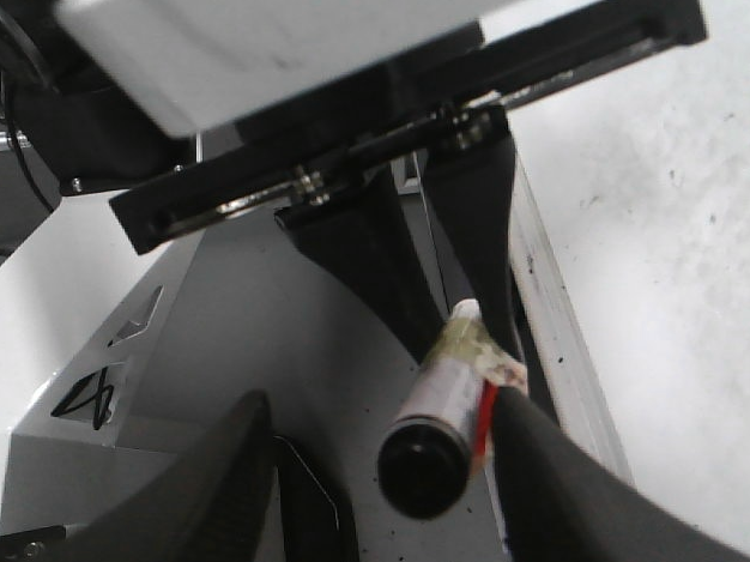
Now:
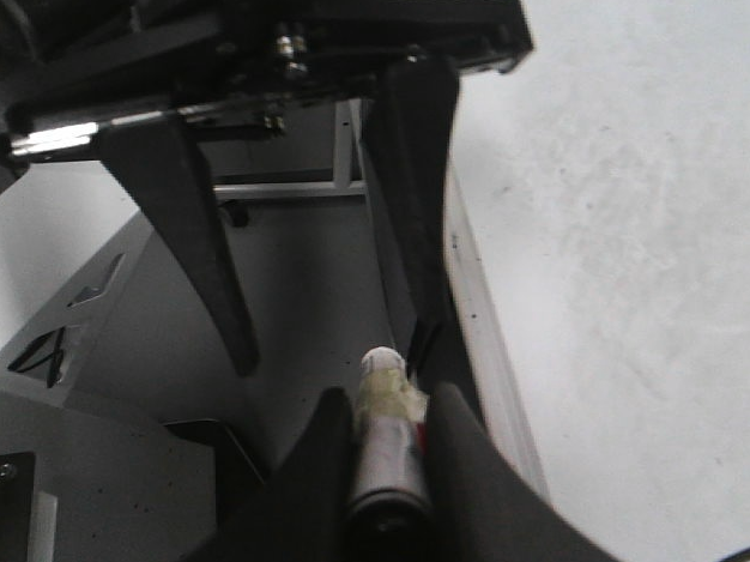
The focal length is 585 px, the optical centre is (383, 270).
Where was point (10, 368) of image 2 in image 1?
[53, 414]
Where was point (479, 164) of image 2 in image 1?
[558, 169]
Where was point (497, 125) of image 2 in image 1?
[578, 119]
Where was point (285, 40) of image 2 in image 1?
moved
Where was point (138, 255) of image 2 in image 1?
[179, 286]
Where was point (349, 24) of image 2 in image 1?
moved
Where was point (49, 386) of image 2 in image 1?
[96, 428]
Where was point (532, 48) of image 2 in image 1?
moved
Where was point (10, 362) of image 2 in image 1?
[52, 408]
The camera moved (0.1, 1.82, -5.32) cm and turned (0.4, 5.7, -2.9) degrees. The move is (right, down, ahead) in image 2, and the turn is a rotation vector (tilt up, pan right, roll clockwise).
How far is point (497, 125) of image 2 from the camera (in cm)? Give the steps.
Match in image 1: (578, 119)
Lens distortion: small
With the camera's turn undone = (578, 119) rotated by (-0.4, -5.7, 2.9) degrees = (522, 136)
Parallax in x = 522 - 497 = 25 px
Pixels from centre = 522 - 383 = 139 px
Depth = (focal length * move right - pixels from centre * move ahead) / parallax = (585 * 0.1 - 139 * (-5.32)) / 25 = (58.5 - (-739.48)) / 25 = 797.98 / 25 = 31.9 cm
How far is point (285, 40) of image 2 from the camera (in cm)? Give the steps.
Match in image 1: it moved, so can't triangulate
Estimated depth ~ 15.2 cm
